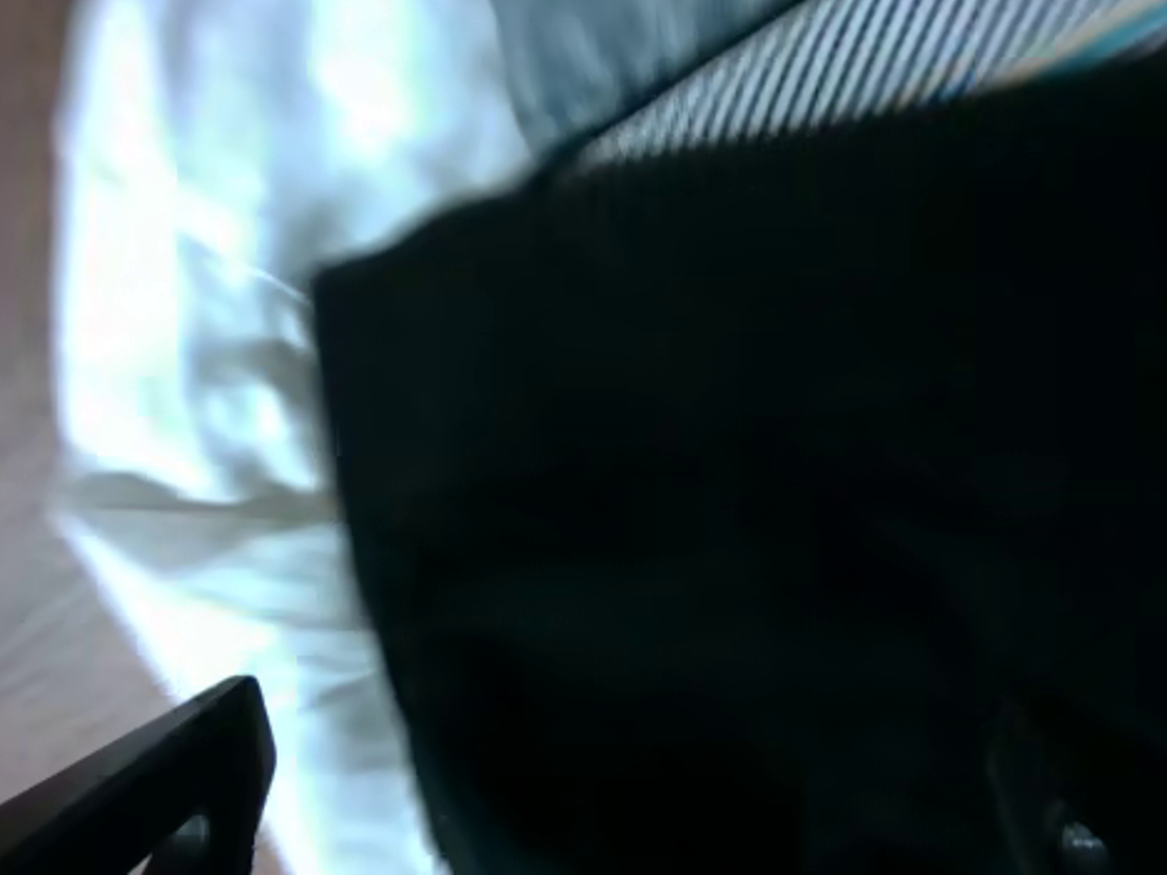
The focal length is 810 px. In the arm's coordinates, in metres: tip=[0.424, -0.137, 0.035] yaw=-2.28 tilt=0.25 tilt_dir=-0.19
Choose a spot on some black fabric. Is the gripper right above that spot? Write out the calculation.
Black fabric: at (896, 479)
Spot straight below the gripper: (667, 635)
Gap right in the image ≈ 0.031 m
Gap up in the image ≈ 0.024 m
Image right, in the arm's axes = (cos(yaw), sin(yaw)) = (cos(-2.28), sin(-2.28)) = (-0.651, -0.759)
Image up, in the arm's axes = (-sin(yaw), cos(yaw)) = (0.759, -0.651)
Move = gap right × image right + gap up × image up = 0.031 × (-0.651, -0.759) + 0.024 × (0.759, -0.651) = (-0.002, -0.039) m
Target = tip + move = (0.424, -0.137) + (-0.002, -0.039) = (0.422, -0.176) m
Distance to move = √((-0.002)² + (-0.039)²) = 0.039 m
Lined up (within 0.02 m)? 0.039 ≥ 0.02, so no
